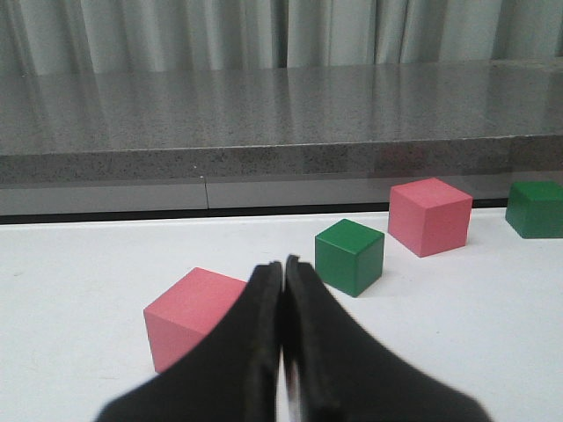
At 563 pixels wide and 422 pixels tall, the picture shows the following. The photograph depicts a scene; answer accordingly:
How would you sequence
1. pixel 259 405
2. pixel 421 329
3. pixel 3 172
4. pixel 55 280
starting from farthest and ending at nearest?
pixel 3 172 > pixel 55 280 > pixel 421 329 > pixel 259 405

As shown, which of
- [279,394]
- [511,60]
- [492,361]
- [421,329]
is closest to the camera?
[279,394]

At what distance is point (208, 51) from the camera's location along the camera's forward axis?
1124mm

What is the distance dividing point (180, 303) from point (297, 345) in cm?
24.0

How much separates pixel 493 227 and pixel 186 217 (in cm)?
38.3

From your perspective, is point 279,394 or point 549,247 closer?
point 279,394

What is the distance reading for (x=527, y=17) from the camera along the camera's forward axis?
1.11m

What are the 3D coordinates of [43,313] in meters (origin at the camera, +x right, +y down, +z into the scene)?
(-0.221, 0.113, 0.403)

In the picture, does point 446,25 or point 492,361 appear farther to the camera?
point 446,25

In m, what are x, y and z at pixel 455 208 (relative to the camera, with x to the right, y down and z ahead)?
(0.182, 0.018, 0.456)

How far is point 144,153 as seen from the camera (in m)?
0.53

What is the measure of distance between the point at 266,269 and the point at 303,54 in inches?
42.39

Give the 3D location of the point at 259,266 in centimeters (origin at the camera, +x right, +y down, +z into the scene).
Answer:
(-0.6, 2.1, 12.0)

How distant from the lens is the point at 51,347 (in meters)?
0.36

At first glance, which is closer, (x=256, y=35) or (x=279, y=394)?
(x=279, y=394)

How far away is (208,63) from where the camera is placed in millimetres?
1142

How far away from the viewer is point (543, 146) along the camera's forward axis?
0.52 metres

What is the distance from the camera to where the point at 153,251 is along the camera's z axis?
495 millimetres

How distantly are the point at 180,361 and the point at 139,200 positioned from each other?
519 mm

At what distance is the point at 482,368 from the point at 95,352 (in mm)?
306

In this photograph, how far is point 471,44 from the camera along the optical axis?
44.09 inches

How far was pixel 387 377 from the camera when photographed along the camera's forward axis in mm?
66
